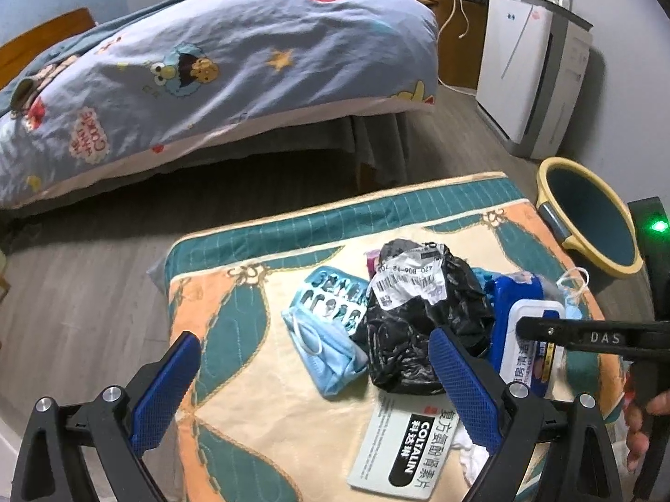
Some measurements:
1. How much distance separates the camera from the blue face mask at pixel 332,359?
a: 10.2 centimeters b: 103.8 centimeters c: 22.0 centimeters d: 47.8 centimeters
c
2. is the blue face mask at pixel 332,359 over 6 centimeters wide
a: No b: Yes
a
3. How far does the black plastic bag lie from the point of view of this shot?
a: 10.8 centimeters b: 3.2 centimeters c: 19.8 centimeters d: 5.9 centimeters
c
